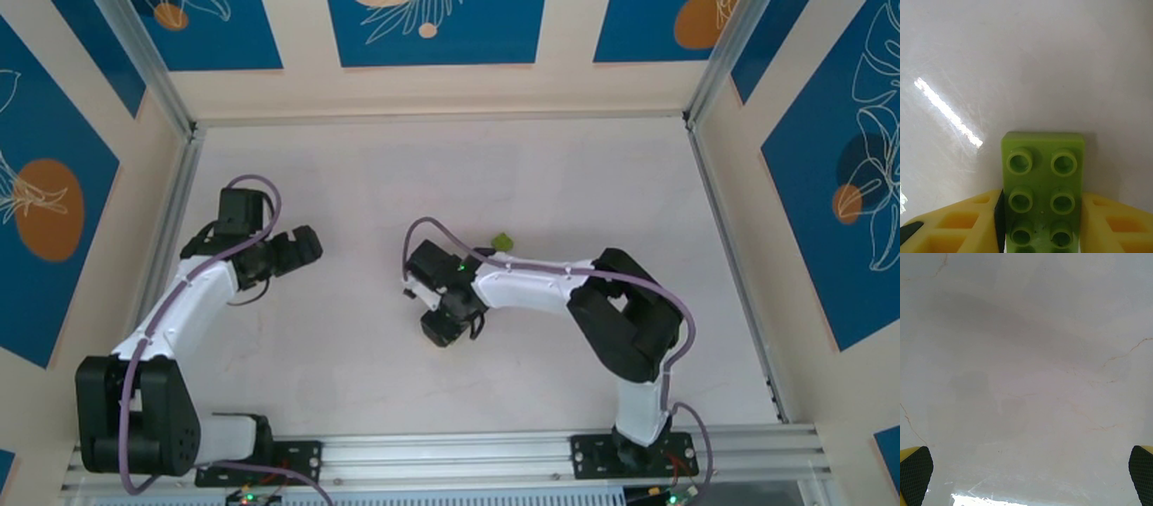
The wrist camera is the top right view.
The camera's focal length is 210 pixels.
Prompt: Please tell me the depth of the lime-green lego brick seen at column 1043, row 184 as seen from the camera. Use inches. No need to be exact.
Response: approx. 3 inches

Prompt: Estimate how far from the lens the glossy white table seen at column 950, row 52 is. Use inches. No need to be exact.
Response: approx. 3 inches

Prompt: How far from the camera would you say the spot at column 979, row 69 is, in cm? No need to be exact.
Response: approx. 8 centimetres

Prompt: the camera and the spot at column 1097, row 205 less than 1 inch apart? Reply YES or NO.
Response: NO

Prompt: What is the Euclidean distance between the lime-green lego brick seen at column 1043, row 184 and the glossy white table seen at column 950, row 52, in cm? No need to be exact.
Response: approx. 6 centimetres

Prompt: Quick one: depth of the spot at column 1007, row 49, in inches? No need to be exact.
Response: approx. 3 inches

